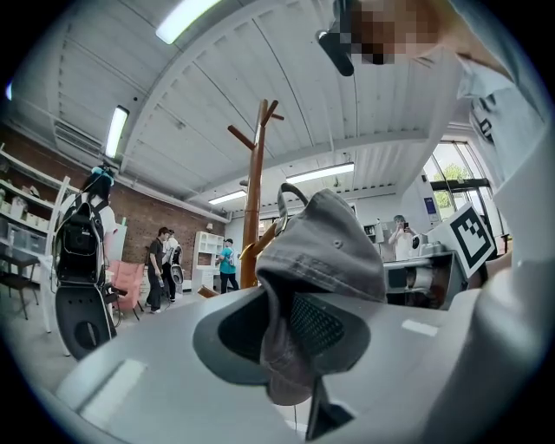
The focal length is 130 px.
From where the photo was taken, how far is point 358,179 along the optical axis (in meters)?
2.816

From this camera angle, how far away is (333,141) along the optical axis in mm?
1862

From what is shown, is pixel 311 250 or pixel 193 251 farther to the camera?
pixel 193 251

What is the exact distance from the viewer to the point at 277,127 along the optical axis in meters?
1.673

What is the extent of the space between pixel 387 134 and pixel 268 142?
1961 millimetres

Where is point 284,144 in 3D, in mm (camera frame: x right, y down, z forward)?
(111, -1289, 1994)

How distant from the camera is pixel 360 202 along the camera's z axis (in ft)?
10.604

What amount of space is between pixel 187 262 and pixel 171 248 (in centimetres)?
133.6

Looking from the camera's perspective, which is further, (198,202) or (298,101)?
(198,202)

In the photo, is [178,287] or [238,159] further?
[178,287]

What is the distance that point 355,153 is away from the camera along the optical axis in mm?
2049

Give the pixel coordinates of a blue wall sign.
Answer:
(431,205)

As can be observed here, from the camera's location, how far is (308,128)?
5.502ft

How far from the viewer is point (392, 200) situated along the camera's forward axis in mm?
2875

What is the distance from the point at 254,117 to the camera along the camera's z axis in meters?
1.508

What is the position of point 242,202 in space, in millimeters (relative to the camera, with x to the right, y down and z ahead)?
(-1144, -615, 4081)

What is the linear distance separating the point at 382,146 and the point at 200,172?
3.703 m

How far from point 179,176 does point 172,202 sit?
0.973 meters
